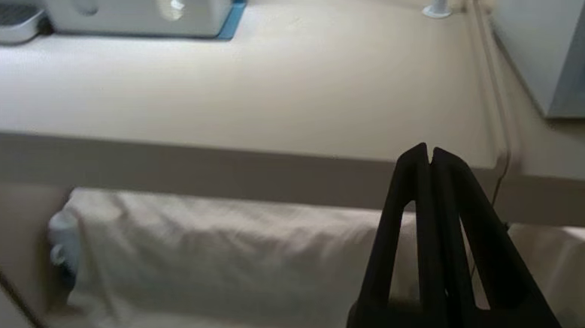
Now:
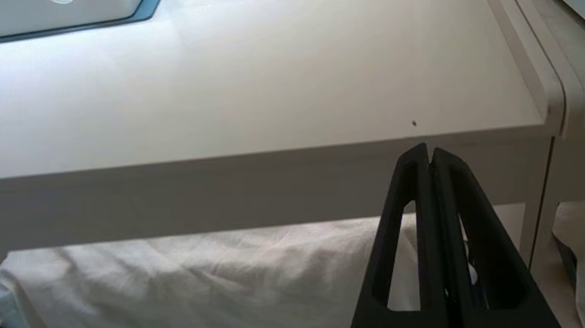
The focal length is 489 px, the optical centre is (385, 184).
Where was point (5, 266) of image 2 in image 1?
[72, 204]
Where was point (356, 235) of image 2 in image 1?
[352, 226]
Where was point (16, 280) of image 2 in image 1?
[79, 216]
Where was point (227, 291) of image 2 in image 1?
[243, 253]
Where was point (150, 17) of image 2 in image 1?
[229, 38]
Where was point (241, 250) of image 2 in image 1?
[260, 223]
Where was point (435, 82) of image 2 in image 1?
[430, 128]
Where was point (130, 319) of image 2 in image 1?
[161, 263]
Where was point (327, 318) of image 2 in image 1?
[317, 286]
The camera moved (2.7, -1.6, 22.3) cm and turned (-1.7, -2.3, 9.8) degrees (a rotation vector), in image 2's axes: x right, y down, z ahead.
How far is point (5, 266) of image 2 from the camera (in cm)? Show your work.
In image 1: (72, 204)
Lens distortion: small
Corrected for the turn = (72, 204) rotated by (1.7, 2.3, -9.8) degrees = (106, 239)
Shift in x = 106 − 5 = 101 px
Pixels from centre = 106 − 385 = -279 px
Depth = (focal length × move right − pixels from centre × move ahead) ÷ shift = (489 × 2.7 − (-279) × 22.3) ÷ 101 = (1320.3 − (-6221.7)) ÷ 101 = 7542 ÷ 101 = 74.7 cm
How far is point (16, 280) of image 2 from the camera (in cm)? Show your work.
In image 1: (79, 216)
Lens distortion: small
Corrected for the turn = (79, 216) rotated by (1.7, 2.3, -9.8) degrees = (115, 250)
Shift in x = 115 − 16 = 99 px
Pixels from centre = 115 − 385 = -270 px
Depth = (focal length × move right − pixels from centre × move ahead) ÷ shift = (489 × 2.7 − (-270) × 22.3) ÷ 99 = (1320.3 − (-6021)) ÷ 99 = 7341.3 ÷ 99 = 74.2 cm
